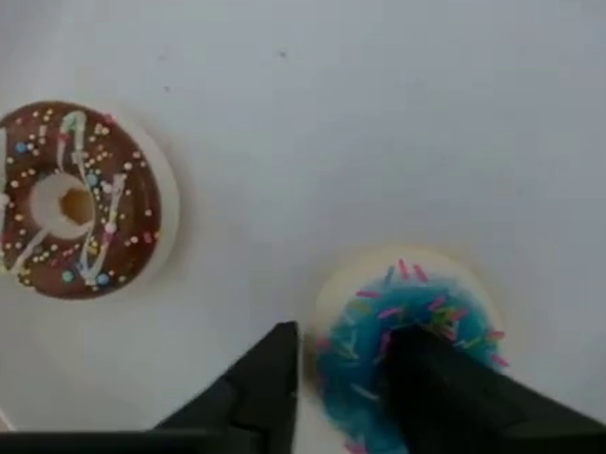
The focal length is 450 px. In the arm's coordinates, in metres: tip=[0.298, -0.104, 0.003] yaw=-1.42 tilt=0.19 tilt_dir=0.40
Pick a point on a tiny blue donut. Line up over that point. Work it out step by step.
Tiny blue donut: at (355, 362)
Spot straight below the gripper: (338, 330)
Offset right in the picture ≈ 0.004 m
Offset up in the picture ≈ -0.003 m
Picture right, in the arm's axes = (cos(yaw), sin(yaw)) = (cos(-1.42), sin(-1.42)) = (0.150, -0.989)
Picture up, in the arm's axes = (-sin(yaw), cos(yaw)) = (0.989, 0.150)
Move = offset right × picture right + offset up × picture up = 0.004 × (0.150, -0.989) + (-0.003) × (0.989, 0.150) = (-0.002, -0.004) m
Target = tip + move = (0.298, -0.104) + (-0.002, -0.004) = (0.296, -0.108) m
Distance to move = √((-0.002)² + (-0.004)²) = 0.004 m
Lined up before moving (within 0.02 m)? 0.004 < 0.02, so yes
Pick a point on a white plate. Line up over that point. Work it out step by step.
White plate: at (432, 124)
Spot straight below the gripper: (338, 330)
Offset right in the picture ≈ 0.022 m
Offset up in the picture ≈ 0.049 m
Picture right, in the arm's axes = (cos(yaw), sin(yaw)) = (cos(-1.42), sin(-1.42)) = (0.150, -0.989)
Picture up, in the arm's axes = (-sin(yaw), cos(yaw)) = (0.989, 0.150)
Move = offset right × picture right + offset up × picture up = 0.022 × (0.150, -0.989) + 0.049 × (0.989, 0.150) = (0.052, -0.014) m
Target = tip + move = (0.298, -0.104) + (0.052, -0.014) = (0.350, -0.118) m
Distance to move = √(0.052² + (-0.014)²) = 0.054 m
Lined up before moving (within 0.02 m)? 0.054 ≥ 0.02, so no
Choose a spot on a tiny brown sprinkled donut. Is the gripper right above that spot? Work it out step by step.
Tiny brown sprinkled donut: at (61, 198)
Spot straight below the gripper: (338, 330)
Offset right in the picture ≈ -0.065 m
Offset up in the picture ≈ 0.033 m
Picture right, in the arm's axes = (cos(yaw), sin(yaw)) = (cos(-1.42), sin(-1.42)) = (0.150, -0.989)
Picture up, in the arm's axes = (-sin(yaw), cos(yaw)) = (0.989, 0.150)
Move = offset right × picture right + offset up × picture up = -0.065 × (0.150, -0.989) + 0.033 × (0.989, 0.150) = (0.023, 0.069) m
Target = tip + move = (0.298, -0.104) + (0.023, 0.069) = (0.321, -0.035) m
Distance to move = √(0.023² + 0.069²) = 0.073 m
Lined up (within 0.02 m)? 0.073 ≥ 0.02, so no
